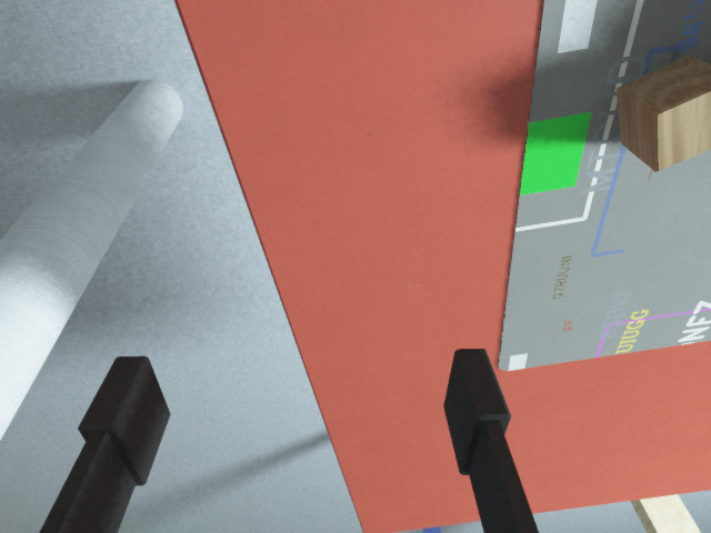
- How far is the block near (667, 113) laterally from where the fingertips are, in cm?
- 15.5 cm to the right
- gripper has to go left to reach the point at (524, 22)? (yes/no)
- no
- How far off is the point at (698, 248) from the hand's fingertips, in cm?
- 30.0 cm
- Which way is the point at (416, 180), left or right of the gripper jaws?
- right
